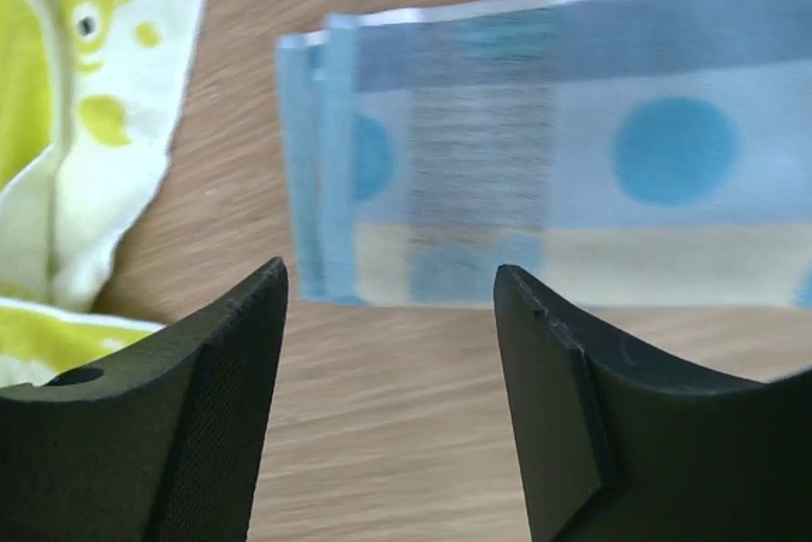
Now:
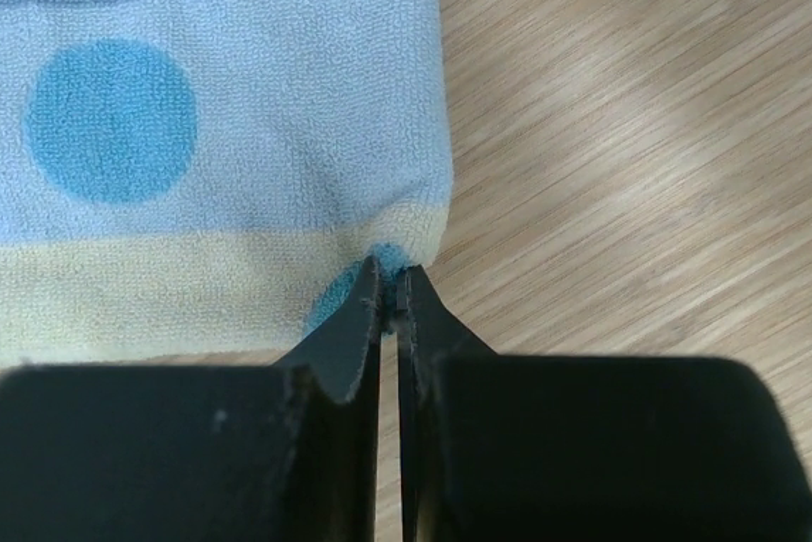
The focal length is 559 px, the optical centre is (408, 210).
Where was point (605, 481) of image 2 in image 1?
on the gripper
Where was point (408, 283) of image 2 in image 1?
on the gripper
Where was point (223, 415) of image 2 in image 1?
on the gripper
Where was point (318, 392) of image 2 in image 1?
on the gripper
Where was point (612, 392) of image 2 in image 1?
on the gripper
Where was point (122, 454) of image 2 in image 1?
on the gripper
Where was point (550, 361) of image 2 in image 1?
on the gripper
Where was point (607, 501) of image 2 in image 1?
on the gripper
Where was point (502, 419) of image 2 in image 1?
on the gripper
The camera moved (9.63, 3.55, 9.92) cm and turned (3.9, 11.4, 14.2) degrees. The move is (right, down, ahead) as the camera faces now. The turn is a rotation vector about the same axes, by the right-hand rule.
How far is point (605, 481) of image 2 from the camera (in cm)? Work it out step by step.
Same point in image 1: it moves with the camera, so can't triangulate
Depth ≈ 3.0 cm
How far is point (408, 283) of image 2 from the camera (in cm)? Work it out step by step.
Same point in image 1: it moves with the camera, so can't triangulate
Depth ≈ 12.8 cm
